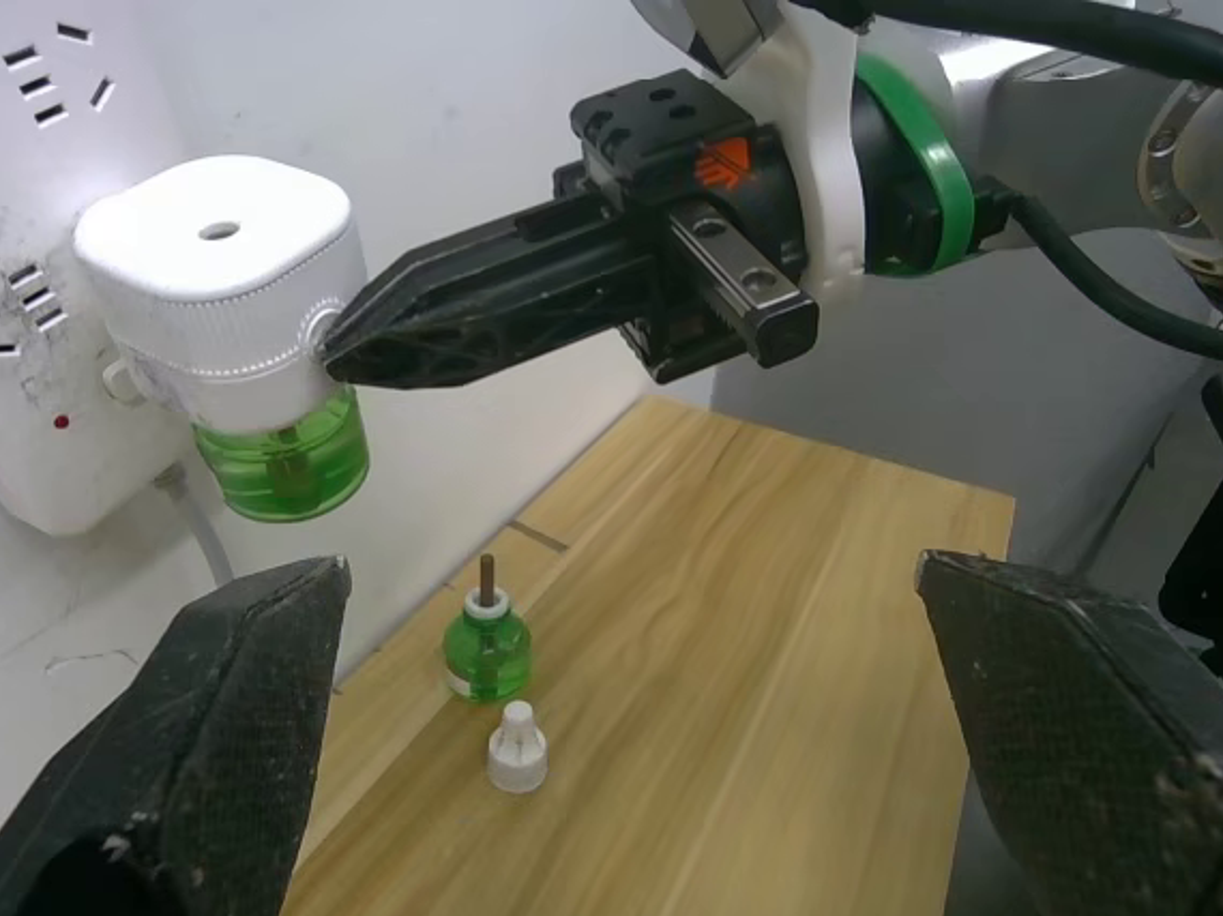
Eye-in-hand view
1. For a two-finger grasp, how wide is the small white cap? Use cm.
2.7 cm
2. how far the small white cap from the white mosquito repellent heater
Use cm.
25.6 cm
3. Guess how far the small white cap is from the lens. Use cm.
37.6 cm
4. Out of the green liquid bottle and the white mosquito repellent heater, which one is the farther away?
the green liquid bottle
